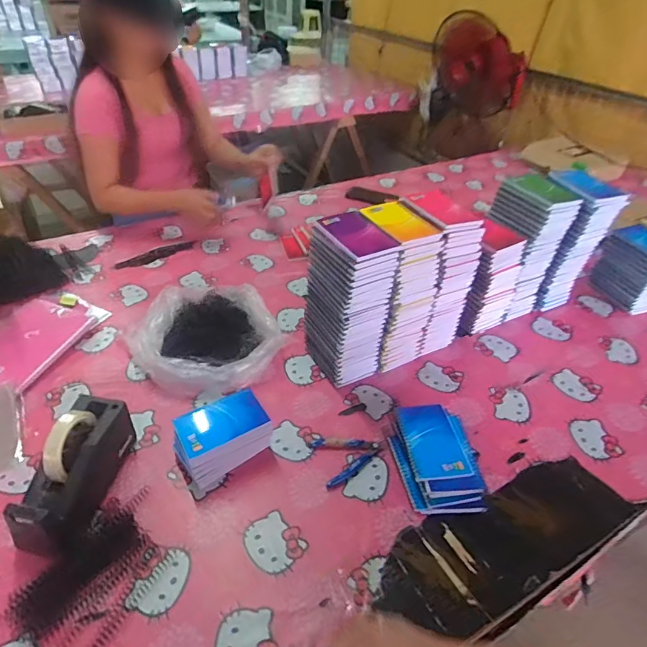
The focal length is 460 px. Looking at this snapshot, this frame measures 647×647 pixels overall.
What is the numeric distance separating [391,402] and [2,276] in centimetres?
91.4

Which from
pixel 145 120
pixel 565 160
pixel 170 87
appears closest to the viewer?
pixel 145 120

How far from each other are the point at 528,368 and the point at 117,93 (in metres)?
1.17

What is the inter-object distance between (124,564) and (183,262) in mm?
763

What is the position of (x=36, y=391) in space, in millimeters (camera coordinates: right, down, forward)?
(-523, 124, 820)

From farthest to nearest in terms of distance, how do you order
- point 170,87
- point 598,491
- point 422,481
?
1. point 170,87
2. point 598,491
3. point 422,481

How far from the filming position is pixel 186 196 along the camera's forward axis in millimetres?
1239

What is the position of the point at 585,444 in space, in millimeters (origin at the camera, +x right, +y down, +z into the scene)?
(470, 217, 846)

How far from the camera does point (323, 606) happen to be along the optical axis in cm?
59.5

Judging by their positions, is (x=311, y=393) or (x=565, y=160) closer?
(x=311, y=393)

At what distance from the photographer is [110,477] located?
686 millimetres

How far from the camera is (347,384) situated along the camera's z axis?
2.975 ft

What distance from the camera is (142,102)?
1.22 metres

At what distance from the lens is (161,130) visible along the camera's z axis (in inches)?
48.76

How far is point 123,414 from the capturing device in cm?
71.2

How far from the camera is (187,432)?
2.260ft

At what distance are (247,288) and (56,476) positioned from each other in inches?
18.36

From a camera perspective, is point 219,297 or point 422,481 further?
point 219,297

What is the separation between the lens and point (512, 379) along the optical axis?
952 mm

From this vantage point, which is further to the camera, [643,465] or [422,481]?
[643,465]

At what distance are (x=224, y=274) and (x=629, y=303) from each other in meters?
1.07

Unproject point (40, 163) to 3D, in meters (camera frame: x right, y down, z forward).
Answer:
(-1.313, -0.743, 2.075)

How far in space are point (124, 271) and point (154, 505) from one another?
0.67 metres
